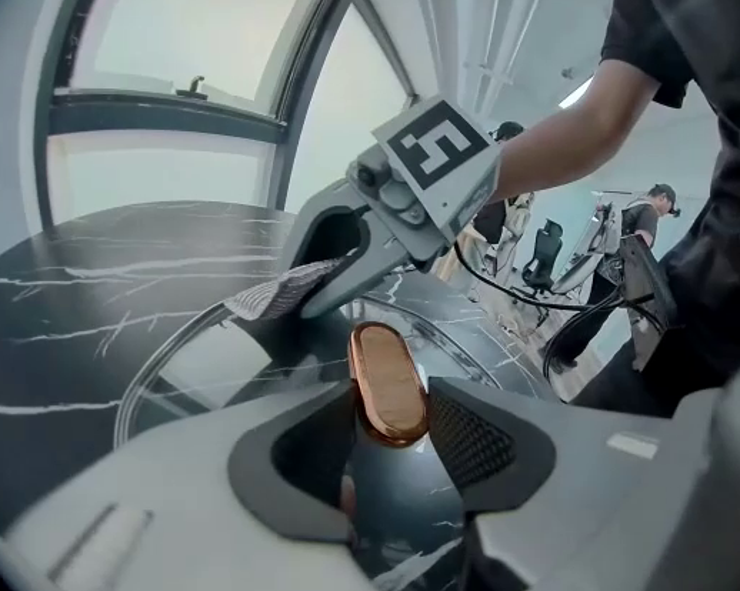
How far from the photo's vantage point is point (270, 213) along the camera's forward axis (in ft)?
1.381

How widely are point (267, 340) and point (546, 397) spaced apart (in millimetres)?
330

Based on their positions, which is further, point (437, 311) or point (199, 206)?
point (199, 206)

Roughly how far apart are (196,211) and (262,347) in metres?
0.334

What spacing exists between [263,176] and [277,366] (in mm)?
1044

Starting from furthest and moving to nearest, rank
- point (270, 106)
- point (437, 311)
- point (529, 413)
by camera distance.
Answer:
point (270, 106) → point (437, 311) → point (529, 413)

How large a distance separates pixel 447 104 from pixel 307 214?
0.137m

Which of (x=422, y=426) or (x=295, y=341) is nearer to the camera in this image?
(x=422, y=426)

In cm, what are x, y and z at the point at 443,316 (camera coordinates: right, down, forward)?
(10.8, 3.2, 30.6)

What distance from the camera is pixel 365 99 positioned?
46.44 inches

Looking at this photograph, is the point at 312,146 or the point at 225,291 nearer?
the point at 225,291

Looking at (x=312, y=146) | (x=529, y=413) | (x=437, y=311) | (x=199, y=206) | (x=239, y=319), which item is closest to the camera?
(x=529, y=413)

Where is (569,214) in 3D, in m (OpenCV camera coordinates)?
(3.470, -1.362, 2.687)

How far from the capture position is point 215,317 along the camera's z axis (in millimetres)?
179

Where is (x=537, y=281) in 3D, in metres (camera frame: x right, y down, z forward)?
(2.401, -0.157, 2.555)

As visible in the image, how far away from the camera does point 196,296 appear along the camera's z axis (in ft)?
0.621

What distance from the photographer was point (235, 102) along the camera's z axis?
1.855 feet

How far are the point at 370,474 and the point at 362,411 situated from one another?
5.5 cm

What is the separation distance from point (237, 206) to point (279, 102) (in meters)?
0.701

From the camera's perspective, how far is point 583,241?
9.028ft

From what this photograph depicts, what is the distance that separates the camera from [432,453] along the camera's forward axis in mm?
144

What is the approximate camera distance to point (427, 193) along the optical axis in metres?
0.121

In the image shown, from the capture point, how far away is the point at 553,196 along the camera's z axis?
2.681 metres
